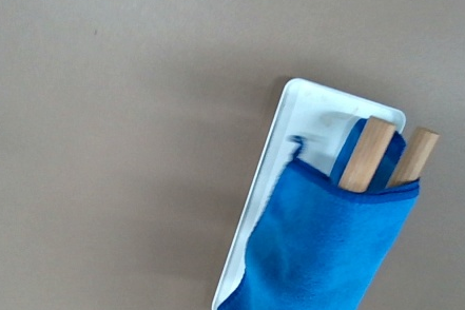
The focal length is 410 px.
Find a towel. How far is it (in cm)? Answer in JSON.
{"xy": [321, 240], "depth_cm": 25.3}
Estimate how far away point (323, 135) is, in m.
0.36
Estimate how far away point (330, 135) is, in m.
0.36
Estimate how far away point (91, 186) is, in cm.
37.8
